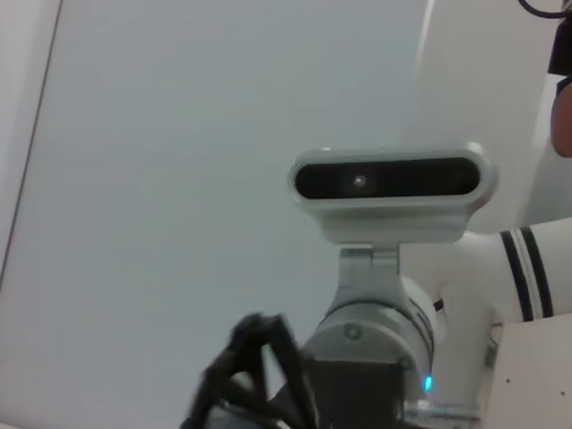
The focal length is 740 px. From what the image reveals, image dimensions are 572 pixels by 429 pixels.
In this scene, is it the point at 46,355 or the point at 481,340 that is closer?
the point at 46,355

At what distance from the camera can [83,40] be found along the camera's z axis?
820 millimetres

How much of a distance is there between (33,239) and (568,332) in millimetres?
1361

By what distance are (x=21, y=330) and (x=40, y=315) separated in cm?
2.8

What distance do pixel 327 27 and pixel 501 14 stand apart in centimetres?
114.9

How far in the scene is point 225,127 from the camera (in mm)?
791

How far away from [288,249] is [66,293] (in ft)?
0.811

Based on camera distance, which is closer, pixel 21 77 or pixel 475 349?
pixel 21 77

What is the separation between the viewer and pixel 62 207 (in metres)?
0.807

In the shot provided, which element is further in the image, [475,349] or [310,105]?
[475,349]

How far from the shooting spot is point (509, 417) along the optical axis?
1.773m

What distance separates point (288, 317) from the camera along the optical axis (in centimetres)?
76.8

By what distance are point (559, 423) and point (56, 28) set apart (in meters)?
1.445

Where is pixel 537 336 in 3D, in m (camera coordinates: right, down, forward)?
(0.587, 0.288, 1.783)

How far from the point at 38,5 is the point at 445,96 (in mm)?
1168

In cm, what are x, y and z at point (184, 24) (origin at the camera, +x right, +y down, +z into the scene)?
(-11.0, -20.6, 80.6)

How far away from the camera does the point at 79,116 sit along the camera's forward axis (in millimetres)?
814

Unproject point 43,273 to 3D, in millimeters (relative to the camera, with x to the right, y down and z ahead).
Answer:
(-265, 65, 802)

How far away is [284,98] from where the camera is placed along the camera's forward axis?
0.785 m

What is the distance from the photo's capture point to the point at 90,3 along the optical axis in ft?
2.700

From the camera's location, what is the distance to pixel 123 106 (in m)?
0.808
